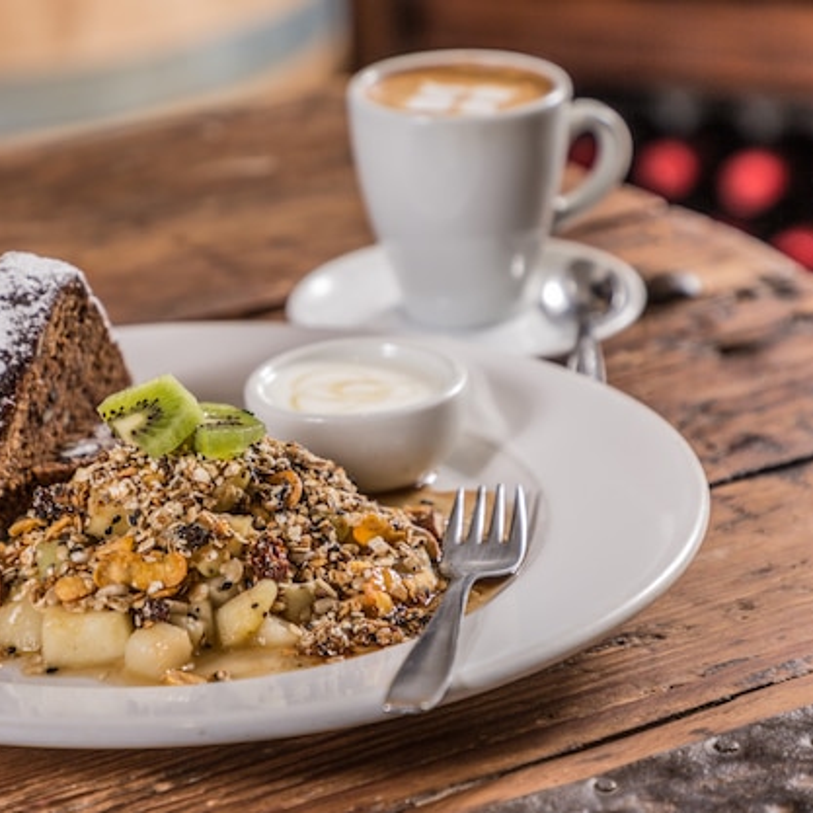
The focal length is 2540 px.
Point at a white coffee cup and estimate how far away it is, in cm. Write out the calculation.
Position in the image: (472, 174)
Edges: (441, 326), (500, 51)
Size in pixels = √((500 − 441)² + (326 − 51)²) = 281 px
Actual size ≈ 10.7 cm
Distance = focal length × actual size ÷ size in pixels = 2540 × 10.7 ÷ 281 = 96.7 cm
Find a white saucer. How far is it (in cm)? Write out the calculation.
Position in the image: (381, 295)
Edges: (291, 299), (642, 307)
Size in pixels = √((642 − 291)² + (307 − 299)²) = 351 px
Actual size ≈ 13.7 cm
Distance = focal length × actual size ÷ size in pixels = 2540 × 13.7 ÷ 351 = 99.1 cm
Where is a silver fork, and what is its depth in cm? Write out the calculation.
Position in the image: (451, 611)
Edges: (404, 712), (519, 486)
Size in pixels = √((519 − 404)² + (712 − 486)²) = 254 px
Actual size ≈ 6.9 cm
Distance = focal length × actual size ÷ size in pixels = 2540 × 6.9 ÷ 254 = 69.0 cm
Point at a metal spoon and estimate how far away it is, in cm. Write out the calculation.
Position in the image: (583, 309)
Edges: (581, 258), (587, 375)
Size in pixels = √((587 − 581)² + (375 − 258)²) = 117 px
Actual size ≈ 4.4 cm
Distance = focal length × actual size ÷ size in pixels = 2540 × 4.4 ÷ 117 = 95.5 cm
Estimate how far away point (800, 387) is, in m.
0.890
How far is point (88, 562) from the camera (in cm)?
74.6
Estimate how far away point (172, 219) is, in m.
1.103
